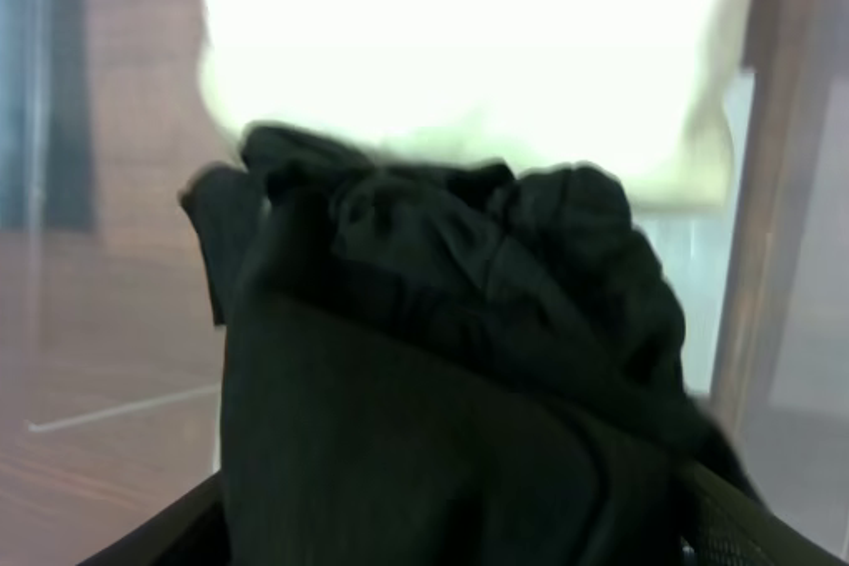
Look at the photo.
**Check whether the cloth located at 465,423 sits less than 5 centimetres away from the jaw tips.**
yes

